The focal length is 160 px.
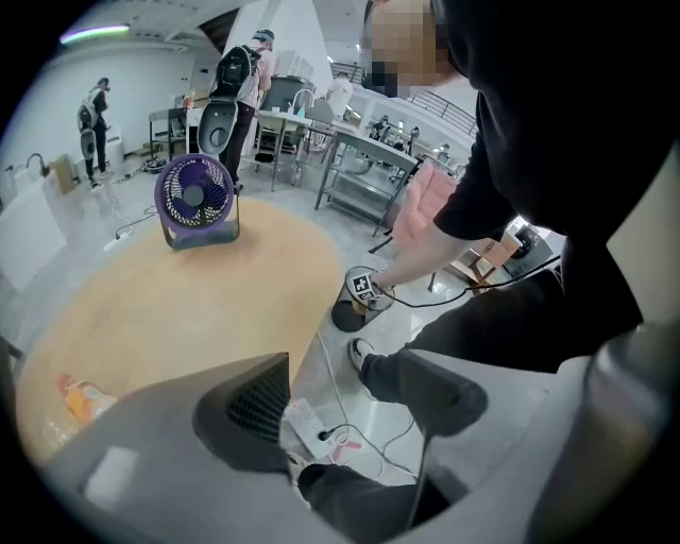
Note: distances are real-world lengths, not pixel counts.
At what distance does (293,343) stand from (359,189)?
1.805 m

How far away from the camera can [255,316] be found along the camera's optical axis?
0.239 m

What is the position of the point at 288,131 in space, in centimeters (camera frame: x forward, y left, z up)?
(132.1, 56.3, 153.0)

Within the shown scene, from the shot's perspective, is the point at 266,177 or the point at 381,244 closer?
the point at 381,244

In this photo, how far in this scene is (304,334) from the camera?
0.247 metres

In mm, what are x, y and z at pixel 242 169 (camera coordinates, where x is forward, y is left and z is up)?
(1781, 1366, 1464)

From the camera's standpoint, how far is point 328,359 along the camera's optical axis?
25.77 inches

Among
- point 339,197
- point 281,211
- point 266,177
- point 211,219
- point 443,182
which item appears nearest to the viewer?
point 211,219

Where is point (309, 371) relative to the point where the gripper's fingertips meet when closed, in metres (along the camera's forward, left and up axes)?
(0.484, 0.138, -0.342)

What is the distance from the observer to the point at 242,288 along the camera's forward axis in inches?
10.33

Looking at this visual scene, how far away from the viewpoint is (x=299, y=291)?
0.299 metres

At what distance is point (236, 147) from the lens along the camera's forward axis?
1023 mm

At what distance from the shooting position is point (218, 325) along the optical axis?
206mm

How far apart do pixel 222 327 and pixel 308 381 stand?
500 millimetres

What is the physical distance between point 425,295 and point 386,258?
0.450 metres

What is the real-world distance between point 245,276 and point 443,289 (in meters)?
1.555

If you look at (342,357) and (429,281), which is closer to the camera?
(342,357)

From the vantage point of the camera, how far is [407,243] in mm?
1130

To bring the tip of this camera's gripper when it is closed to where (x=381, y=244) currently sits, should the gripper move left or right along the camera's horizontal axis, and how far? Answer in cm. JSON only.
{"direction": "right", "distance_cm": 32.0}

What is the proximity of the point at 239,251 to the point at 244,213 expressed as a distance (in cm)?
16.9

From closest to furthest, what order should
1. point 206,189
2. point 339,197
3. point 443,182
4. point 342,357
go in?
1. point 206,189
2. point 342,357
3. point 443,182
4. point 339,197

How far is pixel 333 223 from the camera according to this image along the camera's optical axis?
1.468m

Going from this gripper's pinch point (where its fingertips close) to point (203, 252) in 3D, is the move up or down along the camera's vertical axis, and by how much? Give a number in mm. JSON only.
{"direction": "up", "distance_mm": 101}

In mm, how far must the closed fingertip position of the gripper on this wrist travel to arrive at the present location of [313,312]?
179

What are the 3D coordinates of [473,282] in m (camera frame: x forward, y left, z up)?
(1.582, -1.552, -0.085)

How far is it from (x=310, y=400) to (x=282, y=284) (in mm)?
512

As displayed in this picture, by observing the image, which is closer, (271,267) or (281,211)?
(271,267)
